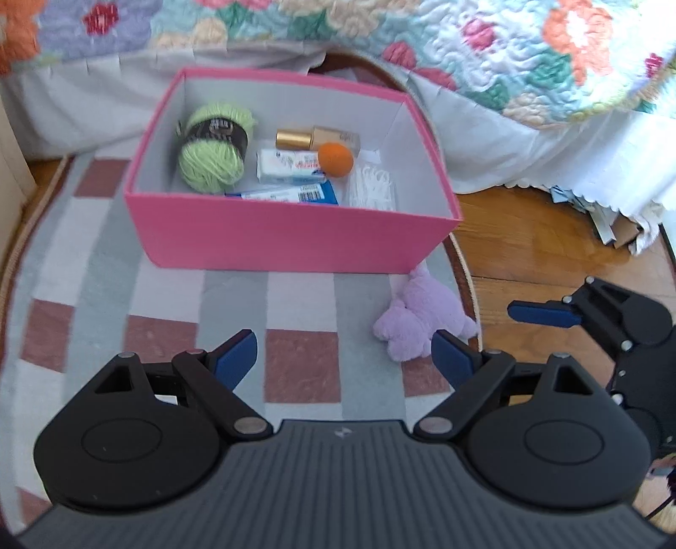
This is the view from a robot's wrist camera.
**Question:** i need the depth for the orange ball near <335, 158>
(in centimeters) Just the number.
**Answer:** 34.6

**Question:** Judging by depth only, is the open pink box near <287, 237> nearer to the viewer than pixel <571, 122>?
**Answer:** yep

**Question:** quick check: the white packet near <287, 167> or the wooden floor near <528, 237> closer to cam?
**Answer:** white packet

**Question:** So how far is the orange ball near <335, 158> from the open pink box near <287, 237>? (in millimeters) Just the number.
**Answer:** 137

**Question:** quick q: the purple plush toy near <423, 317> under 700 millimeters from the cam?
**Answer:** yep

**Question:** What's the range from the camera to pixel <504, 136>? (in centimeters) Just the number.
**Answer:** 36.5

